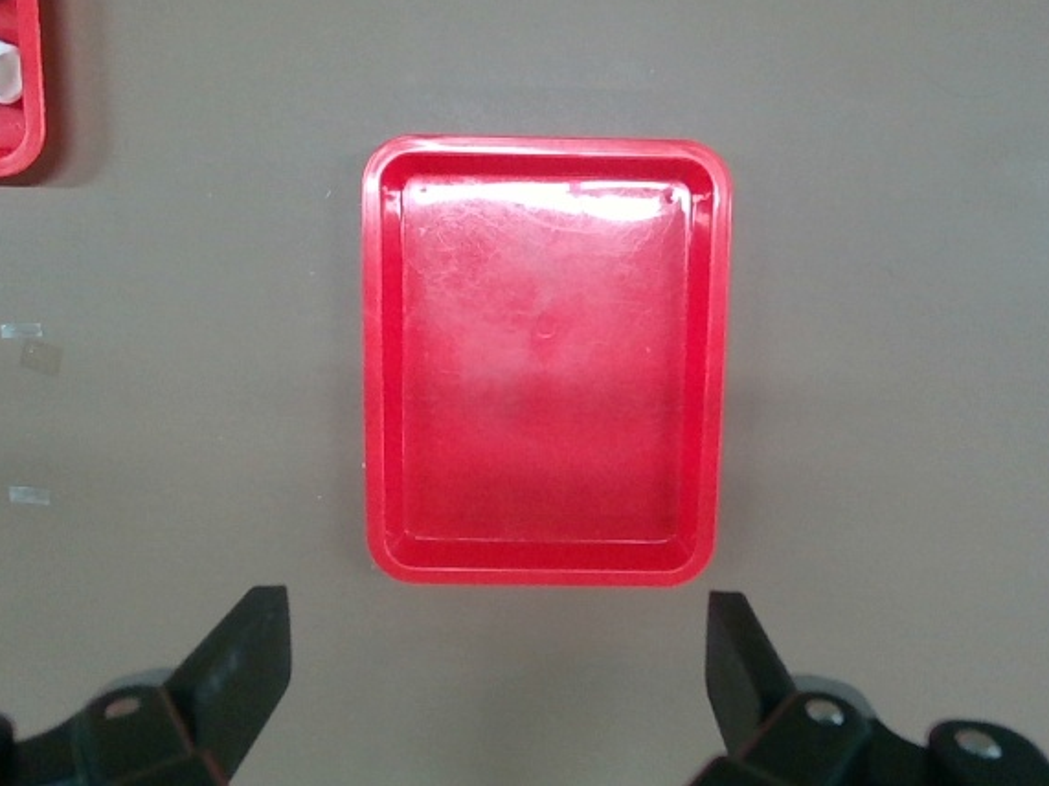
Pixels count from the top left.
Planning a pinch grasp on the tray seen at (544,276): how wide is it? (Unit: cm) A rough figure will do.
26 centimeters

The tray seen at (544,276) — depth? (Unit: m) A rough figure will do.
0.54 meters

